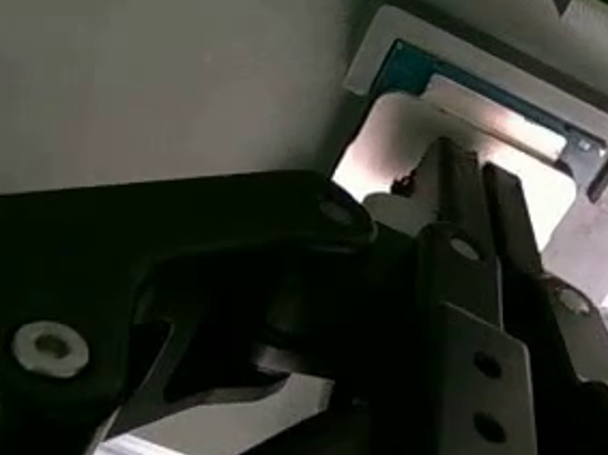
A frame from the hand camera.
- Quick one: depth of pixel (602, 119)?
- 15.3 cm
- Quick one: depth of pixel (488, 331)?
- 10.2 cm
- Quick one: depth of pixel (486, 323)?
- 10.8 cm
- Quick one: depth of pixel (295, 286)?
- 11.1 cm
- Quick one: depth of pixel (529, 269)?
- 13.1 cm
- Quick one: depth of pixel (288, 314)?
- 11.2 cm
